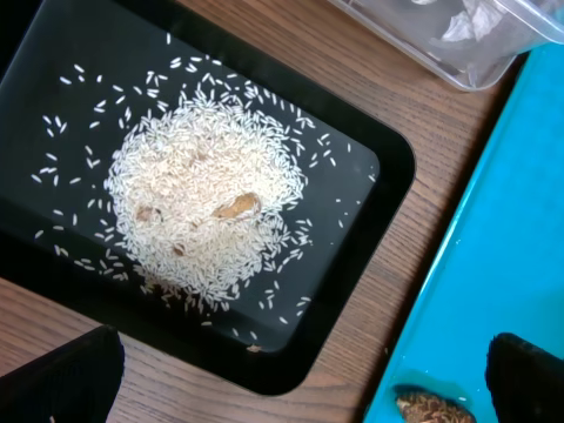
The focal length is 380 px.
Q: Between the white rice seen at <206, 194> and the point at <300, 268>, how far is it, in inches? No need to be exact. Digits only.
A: 3
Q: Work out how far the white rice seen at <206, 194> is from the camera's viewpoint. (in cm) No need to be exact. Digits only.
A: 25
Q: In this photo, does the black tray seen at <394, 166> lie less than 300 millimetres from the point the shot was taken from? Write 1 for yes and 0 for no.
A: 1
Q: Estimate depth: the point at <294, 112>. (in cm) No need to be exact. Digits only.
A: 26
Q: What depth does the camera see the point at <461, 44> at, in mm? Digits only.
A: 251
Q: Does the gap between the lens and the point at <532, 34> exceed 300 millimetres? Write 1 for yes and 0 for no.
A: 0
